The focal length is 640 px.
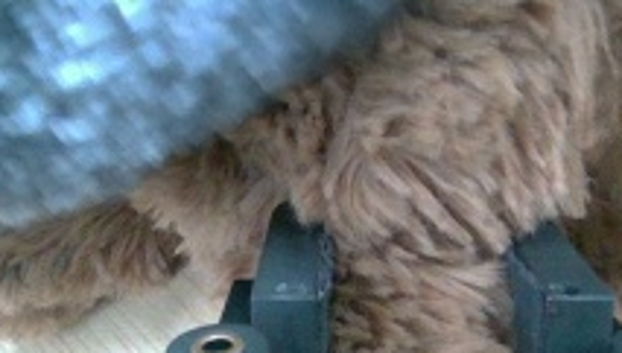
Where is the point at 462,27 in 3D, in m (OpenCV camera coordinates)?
(0.018, -0.018, 0.075)

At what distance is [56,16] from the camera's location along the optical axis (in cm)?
8.2

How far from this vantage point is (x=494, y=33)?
0.075m

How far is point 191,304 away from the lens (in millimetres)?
154

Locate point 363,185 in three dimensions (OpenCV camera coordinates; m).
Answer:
(0.007, 0.001, 0.079)

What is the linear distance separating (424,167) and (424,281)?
0.014 m

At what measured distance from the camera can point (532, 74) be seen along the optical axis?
2.96 inches

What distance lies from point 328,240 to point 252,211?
0.018 metres

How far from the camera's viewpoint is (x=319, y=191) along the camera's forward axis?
8.2 centimetres

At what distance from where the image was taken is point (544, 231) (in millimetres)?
82

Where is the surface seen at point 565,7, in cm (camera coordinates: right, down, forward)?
(3.0, -2.0, 7.4)

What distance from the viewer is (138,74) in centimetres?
8.2

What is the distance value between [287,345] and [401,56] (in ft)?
0.120

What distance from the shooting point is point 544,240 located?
80 mm

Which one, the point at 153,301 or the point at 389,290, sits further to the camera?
the point at 153,301

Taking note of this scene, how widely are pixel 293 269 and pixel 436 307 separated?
0.060ft

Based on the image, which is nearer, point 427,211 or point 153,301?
point 427,211

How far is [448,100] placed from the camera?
75mm

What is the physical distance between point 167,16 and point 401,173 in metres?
0.035

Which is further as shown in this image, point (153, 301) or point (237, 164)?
point (153, 301)

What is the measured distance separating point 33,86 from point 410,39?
0.156ft
